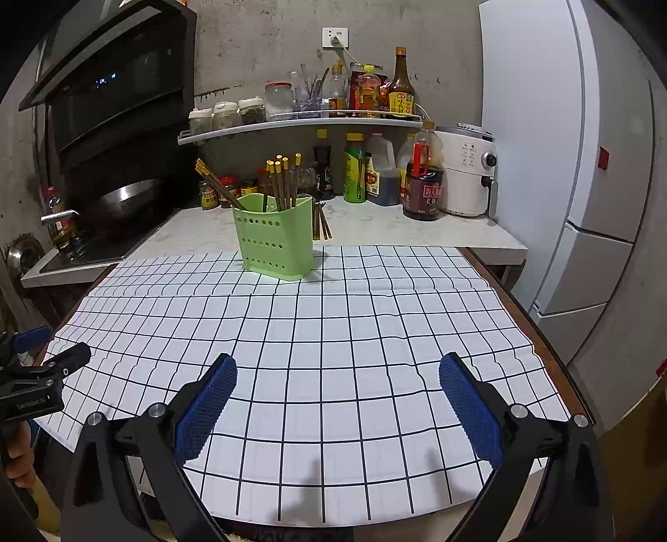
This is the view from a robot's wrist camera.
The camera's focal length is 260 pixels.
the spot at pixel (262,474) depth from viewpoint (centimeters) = 19.1
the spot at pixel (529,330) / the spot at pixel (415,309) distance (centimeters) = 20.9
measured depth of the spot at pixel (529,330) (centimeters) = 33.7
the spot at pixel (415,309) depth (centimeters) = 39.1
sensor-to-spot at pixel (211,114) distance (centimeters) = 64.2
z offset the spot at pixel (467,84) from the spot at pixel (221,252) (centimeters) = 9.2
